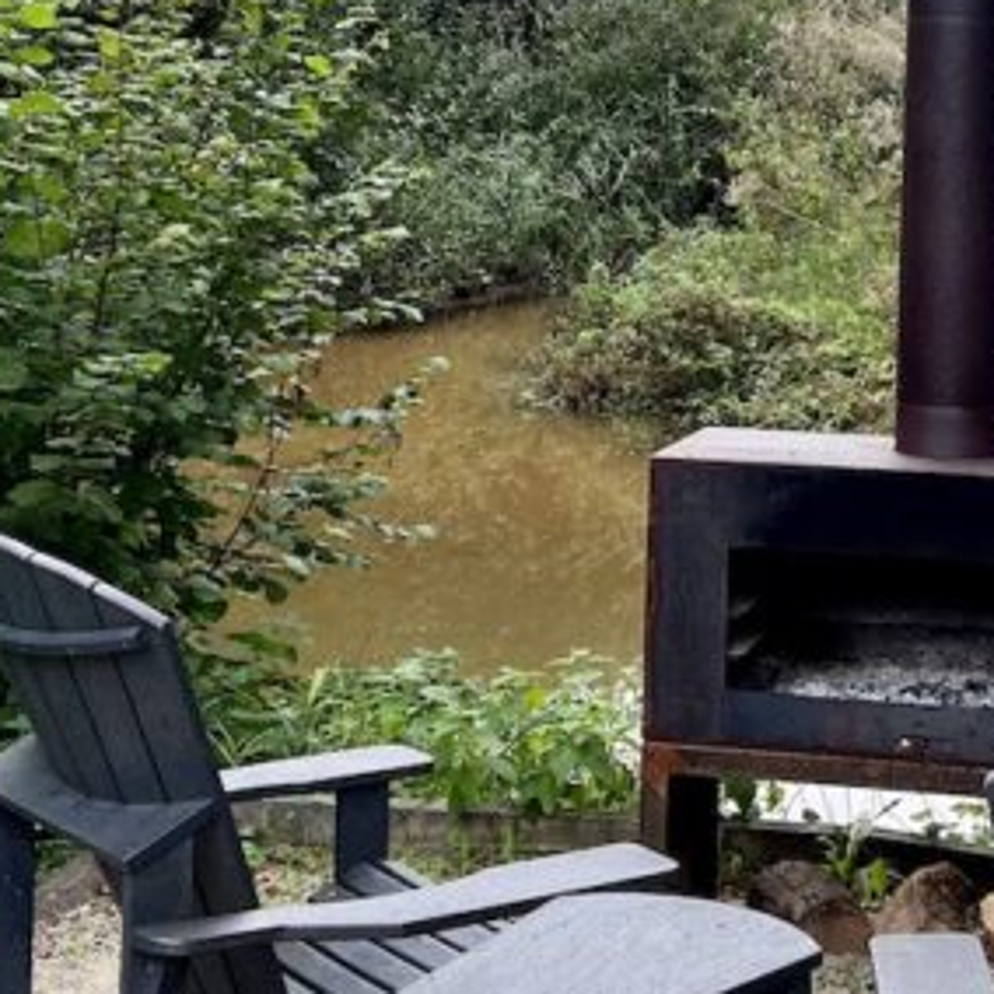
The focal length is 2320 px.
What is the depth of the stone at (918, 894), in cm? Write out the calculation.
Endpoints: (873, 913), (977, 907)
Physical size ≈ 17.6 cm
Size in pixels = √((977 - 873)² + (913 - 907)²) = 104 px
Depth = focal length · physical size / size in pixels = 2320 · 17.6 / 104 = 392.6 cm
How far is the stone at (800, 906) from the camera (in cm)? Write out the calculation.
Endpoints: (756, 871), (866, 939)
Physical size ≈ 22.7 cm
Size in pixels = √((866 - 756)² + (939 - 871)²) = 129 px
Depth = focal length · physical size / size in pixels = 2320 · 22.7 / 129 = 408.2 cm
